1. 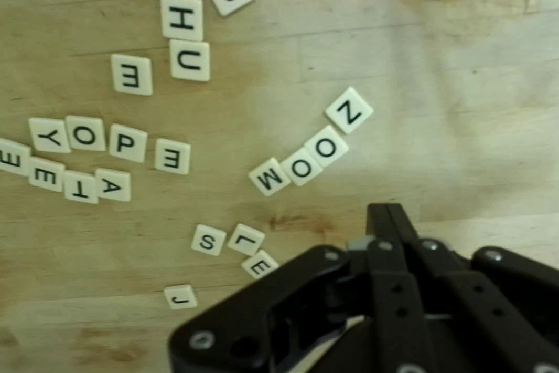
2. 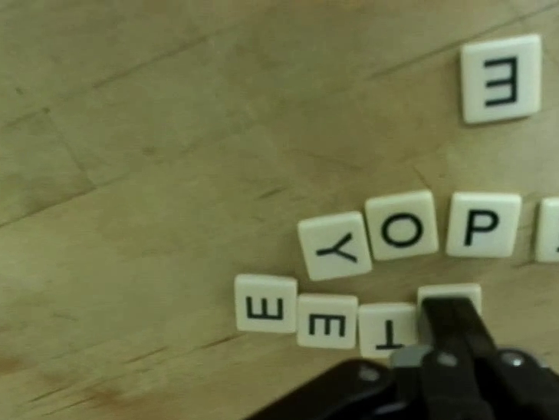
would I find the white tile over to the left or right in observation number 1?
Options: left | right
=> left
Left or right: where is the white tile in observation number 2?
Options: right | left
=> right
